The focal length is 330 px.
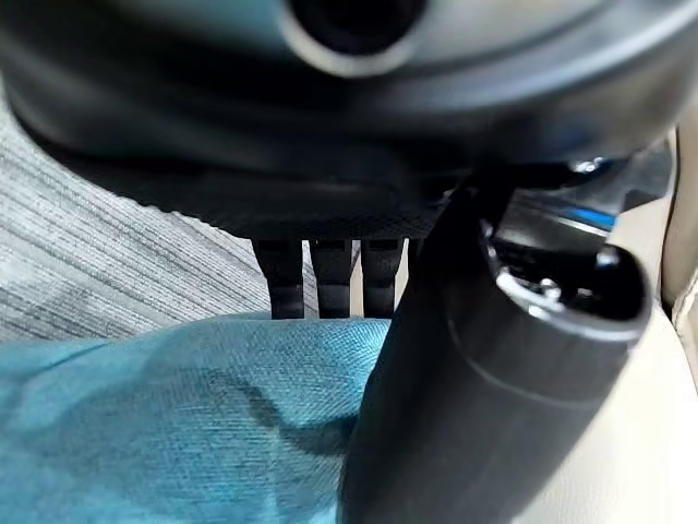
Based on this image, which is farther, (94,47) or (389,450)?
(389,450)

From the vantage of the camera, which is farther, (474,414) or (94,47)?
(474,414)

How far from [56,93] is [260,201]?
34 mm

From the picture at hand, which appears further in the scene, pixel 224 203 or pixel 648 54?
pixel 224 203

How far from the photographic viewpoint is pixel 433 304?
69 mm

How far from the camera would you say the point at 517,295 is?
0.056 meters

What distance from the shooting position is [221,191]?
64mm

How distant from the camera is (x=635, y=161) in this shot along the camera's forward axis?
64 millimetres

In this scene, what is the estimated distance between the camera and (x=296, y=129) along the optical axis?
0.179 ft

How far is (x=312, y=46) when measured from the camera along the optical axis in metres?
0.046

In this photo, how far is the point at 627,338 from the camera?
0.179 ft

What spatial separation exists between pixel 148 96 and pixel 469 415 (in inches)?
3.11

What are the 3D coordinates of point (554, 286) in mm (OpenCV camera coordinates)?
(35, 2, 62)

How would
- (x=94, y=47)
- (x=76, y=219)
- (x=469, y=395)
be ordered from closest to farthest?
(x=94, y=47)
(x=469, y=395)
(x=76, y=219)

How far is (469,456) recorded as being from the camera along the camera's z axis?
0.071 m

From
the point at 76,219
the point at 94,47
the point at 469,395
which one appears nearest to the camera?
the point at 94,47

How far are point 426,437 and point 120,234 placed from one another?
2.010 feet

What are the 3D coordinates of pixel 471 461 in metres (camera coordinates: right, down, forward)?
(0.023, 0.040, 0.071)

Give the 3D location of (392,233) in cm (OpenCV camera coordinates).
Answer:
(0.7, -1.1, 8.9)

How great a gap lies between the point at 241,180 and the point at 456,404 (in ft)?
0.199

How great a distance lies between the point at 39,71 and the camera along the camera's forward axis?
48mm

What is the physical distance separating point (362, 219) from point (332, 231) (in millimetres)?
13
